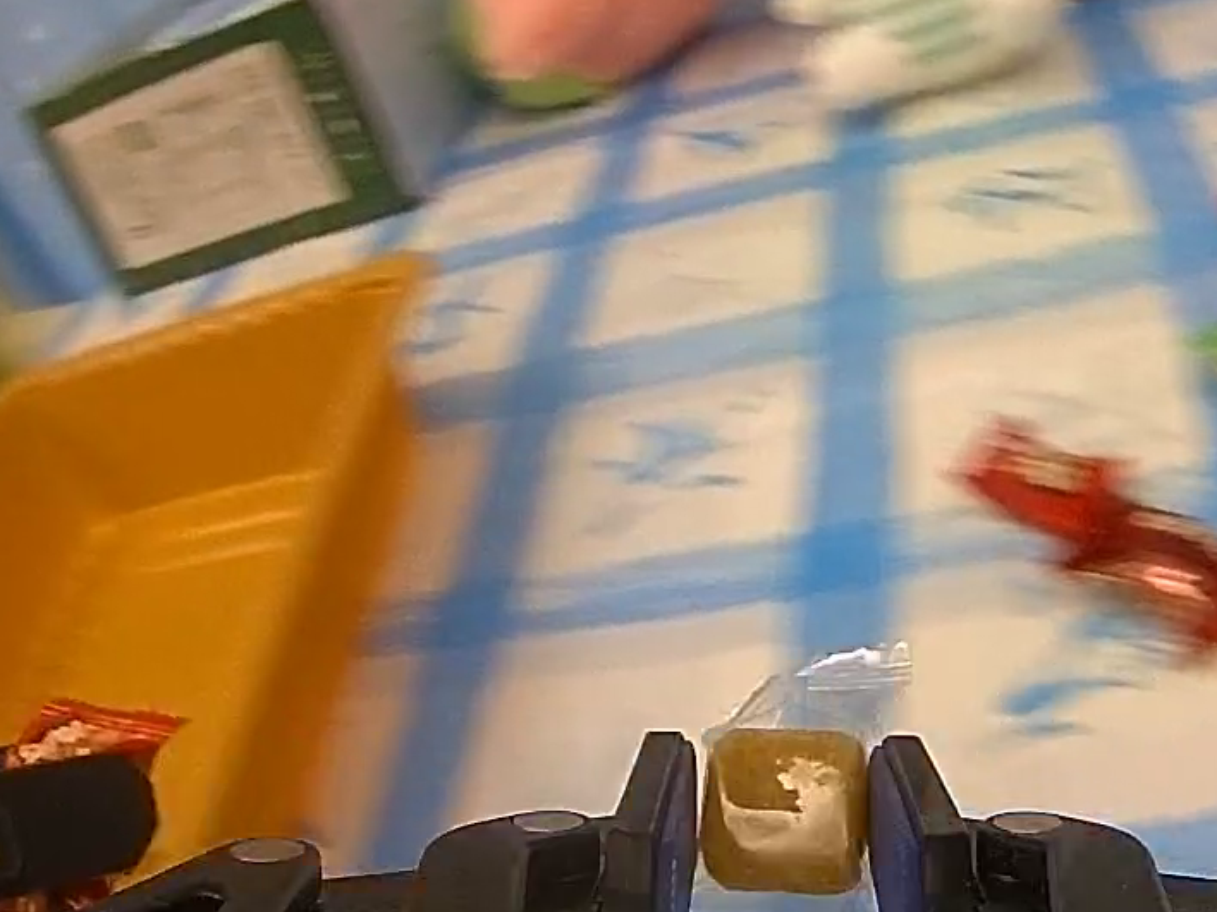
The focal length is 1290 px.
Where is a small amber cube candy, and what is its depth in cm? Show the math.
Pixel: (788, 794)
Endpoints: (780, 890), (789, 729)
Span in pixels = sqrt((789 - 780)^2 + (890 - 729)^2) = 161 px
Real span: about 1.7 cm
Distance from the camera = focal length * real span / span in pixels = 1290 * 1.7 / 161 = 13.6 cm
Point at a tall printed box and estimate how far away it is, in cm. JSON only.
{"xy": [301, 97], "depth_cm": 59.4}
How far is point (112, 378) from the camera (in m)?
0.460
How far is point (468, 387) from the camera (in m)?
0.481
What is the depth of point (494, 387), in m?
0.475
